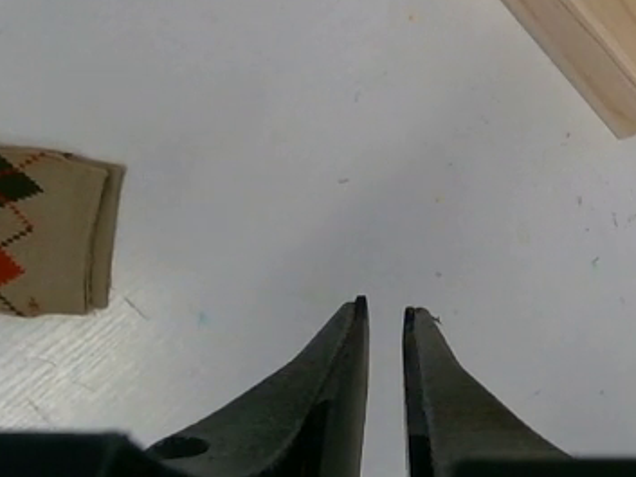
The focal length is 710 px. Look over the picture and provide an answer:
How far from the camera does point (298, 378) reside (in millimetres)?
102

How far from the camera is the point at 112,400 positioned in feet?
1.183

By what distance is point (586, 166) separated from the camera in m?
0.421

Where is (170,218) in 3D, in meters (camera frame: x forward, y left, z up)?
(0.374, 0.074, 0.010)

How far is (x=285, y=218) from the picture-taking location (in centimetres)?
38.4

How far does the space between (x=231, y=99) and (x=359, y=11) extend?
0.299ft

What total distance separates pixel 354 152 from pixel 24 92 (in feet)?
0.551

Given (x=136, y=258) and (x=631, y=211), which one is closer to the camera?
(x=136, y=258)

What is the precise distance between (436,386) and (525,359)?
32.5 centimetres

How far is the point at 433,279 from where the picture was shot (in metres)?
0.396

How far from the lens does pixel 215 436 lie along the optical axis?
0.268 ft

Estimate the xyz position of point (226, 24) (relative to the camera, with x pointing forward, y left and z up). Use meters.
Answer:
(0.390, 0.048, 0.116)

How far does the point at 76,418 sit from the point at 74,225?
0.093 m

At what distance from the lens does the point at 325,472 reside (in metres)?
0.093

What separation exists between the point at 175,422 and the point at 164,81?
175 millimetres

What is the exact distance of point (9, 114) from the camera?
36.5 cm

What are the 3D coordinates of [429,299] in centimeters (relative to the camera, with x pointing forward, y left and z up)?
(39.5, -6.4, -3.5)

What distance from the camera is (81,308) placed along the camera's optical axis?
1.155 ft

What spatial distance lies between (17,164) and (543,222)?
11.16 inches

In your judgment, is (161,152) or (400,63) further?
(400,63)

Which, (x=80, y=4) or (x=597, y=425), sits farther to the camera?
(x=597, y=425)
